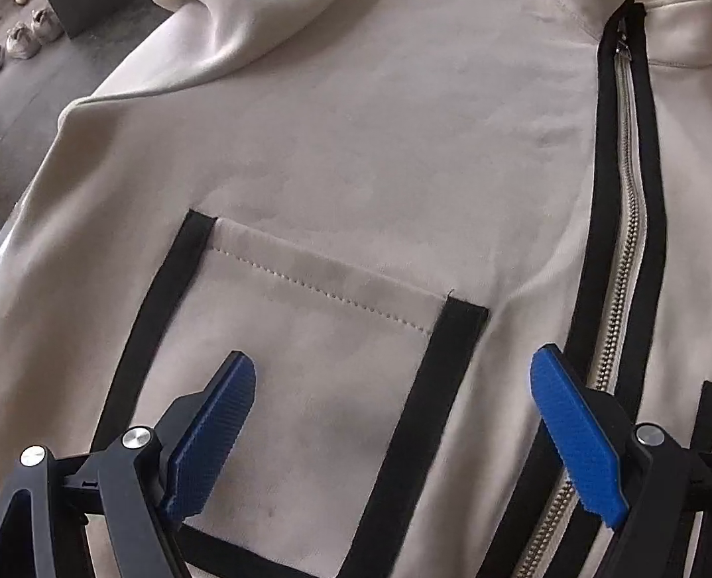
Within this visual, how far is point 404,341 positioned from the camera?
150 mm

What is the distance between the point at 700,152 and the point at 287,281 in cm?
23.9

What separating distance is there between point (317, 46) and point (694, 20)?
26.2 cm

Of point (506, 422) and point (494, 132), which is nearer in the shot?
point (506, 422)

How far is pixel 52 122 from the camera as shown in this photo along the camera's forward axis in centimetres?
84.1

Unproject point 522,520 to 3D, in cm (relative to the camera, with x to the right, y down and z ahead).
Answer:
(5.9, 8.8, 12.6)

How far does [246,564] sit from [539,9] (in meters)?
0.350

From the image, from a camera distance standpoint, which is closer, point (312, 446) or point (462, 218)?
point (312, 446)

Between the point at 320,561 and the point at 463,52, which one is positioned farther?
the point at 463,52

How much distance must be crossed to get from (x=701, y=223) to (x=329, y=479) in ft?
0.688

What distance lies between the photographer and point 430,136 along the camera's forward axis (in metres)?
0.178

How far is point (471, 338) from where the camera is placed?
0.150 meters

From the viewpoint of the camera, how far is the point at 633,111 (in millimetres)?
182

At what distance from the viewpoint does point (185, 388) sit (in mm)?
144

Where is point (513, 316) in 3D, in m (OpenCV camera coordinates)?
(0.061, 0.012, 0.151)

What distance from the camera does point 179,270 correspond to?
16.0cm

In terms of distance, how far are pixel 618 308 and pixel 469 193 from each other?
0.082m

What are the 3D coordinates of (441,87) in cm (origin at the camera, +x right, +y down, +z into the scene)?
(4.2, -10.1, 18.6)

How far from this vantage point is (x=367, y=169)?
173mm

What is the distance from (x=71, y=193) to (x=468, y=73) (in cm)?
21.4

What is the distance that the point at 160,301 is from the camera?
6.14 inches
